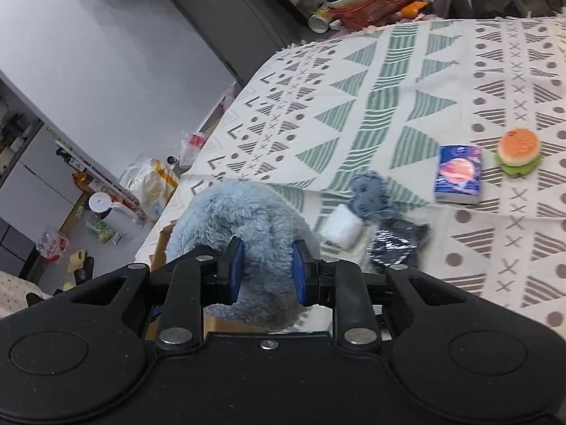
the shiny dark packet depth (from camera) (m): 0.29
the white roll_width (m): 0.04
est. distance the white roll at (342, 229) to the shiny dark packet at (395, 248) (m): 0.07
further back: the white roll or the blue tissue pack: white roll
